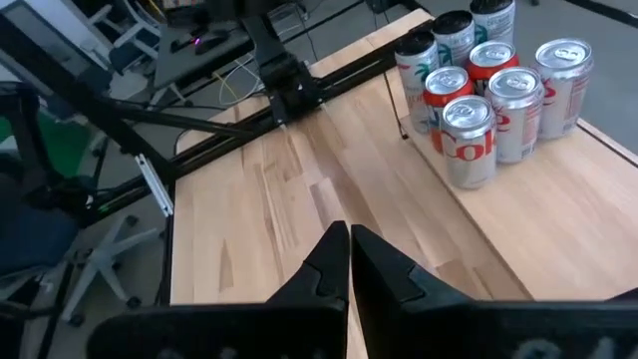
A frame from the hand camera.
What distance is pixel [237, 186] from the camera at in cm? Roughly 71.2 cm
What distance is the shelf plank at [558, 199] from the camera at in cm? Roughly 40.6 cm
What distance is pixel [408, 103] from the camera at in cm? Roughly 51.6 cm
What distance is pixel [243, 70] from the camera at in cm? Roughly 287.7 cm
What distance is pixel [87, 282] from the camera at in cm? Roughly 191.0 cm
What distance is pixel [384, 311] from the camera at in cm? Roughly 6.8 cm
